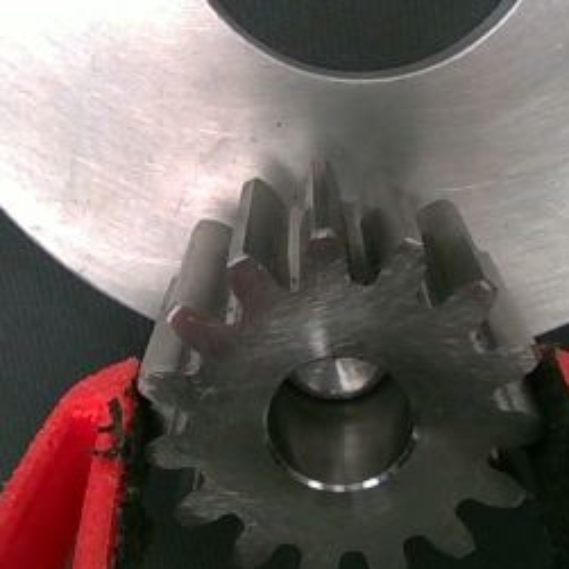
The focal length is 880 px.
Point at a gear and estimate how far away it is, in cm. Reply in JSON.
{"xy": [361, 434], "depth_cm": 9.5}
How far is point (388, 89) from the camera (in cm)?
12.0
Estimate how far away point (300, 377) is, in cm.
10.1
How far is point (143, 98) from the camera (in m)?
0.12
